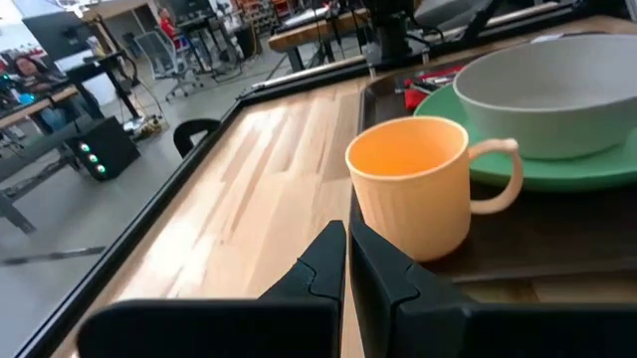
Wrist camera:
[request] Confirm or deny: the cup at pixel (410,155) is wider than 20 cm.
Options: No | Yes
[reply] No
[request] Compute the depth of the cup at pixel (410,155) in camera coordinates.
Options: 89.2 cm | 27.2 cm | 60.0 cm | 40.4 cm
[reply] 27.2 cm
